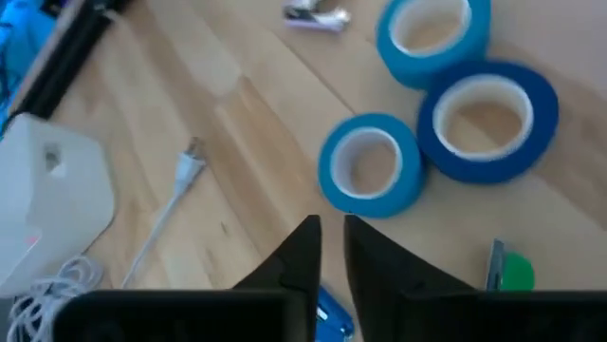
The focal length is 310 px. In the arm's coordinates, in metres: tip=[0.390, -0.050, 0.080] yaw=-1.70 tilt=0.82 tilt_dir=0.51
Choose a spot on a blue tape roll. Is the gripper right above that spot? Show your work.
Blue tape roll: pixel (372, 128)
Spot straight below the gripper: (404, 241)
Error right in the image ≈ -0.005 m
Error up in the image ≈ 0.063 m
Image right, in the arm's axes = (cos(yaw), sin(yaw)) = (cos(-1.70), sin(-1.70)) = (-0.129, -0.992)
Image up, in the arm's axes = (-sin(yaw), cos(yaw)) = (0.992, -0.129)
Move = error right × image right + error up × image up = -0.005 × (-0.129, -0.992) + 0.063 × (0.992, -0.129) = (0.063, -0.003) m
New position = tip + move = (0.390, -0.050) + (0.063, -0.003) = (0.453, -0.053) m
Length of the move = √(0.063² + (-0.003)²) = 0.063 m
Lined up (within 0.02 m)? 0.063 ≥ 0.02, so no
